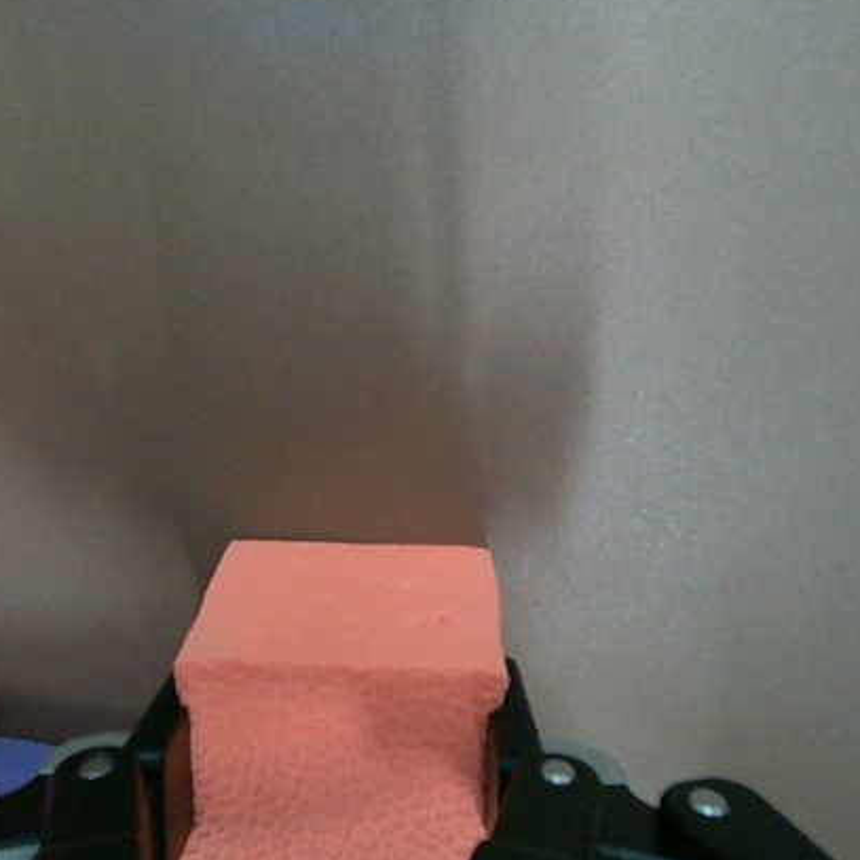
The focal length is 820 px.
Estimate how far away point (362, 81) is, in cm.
16.5
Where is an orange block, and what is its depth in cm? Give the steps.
Pixel: (343, 666)
Endpoints: (190, 727), (484, 730)
Apparent size = sqrt((484 - 190)**2 + (730 - 727)**2) = 294 px
Real size ~ 4.9 cm
Depth = focal length * real size / apparent size = 820 * 4.9 / 294 = 13.7 cm
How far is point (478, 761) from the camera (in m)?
0.132
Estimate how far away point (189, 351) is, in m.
0.181
